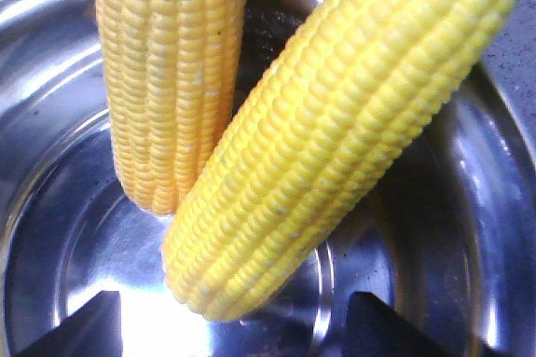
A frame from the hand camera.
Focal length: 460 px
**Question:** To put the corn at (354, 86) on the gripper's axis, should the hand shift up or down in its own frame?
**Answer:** up

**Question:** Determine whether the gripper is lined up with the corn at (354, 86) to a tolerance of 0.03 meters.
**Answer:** no

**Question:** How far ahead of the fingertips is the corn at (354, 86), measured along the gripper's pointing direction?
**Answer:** about 2.7 centimeters

